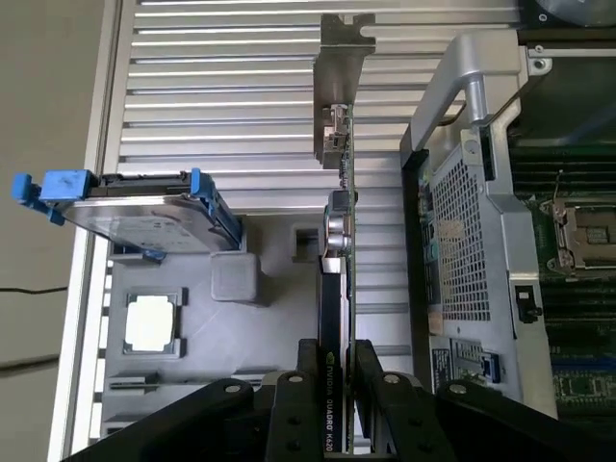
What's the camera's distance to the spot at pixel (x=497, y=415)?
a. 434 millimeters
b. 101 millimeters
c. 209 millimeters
b
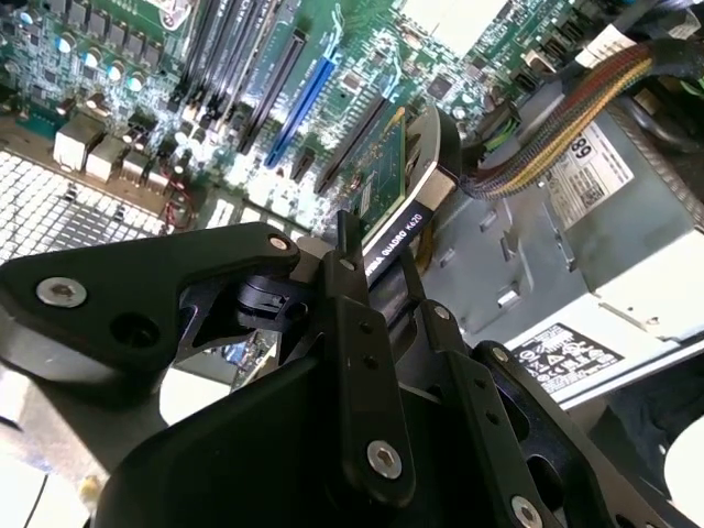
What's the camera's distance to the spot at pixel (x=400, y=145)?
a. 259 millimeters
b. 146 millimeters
b
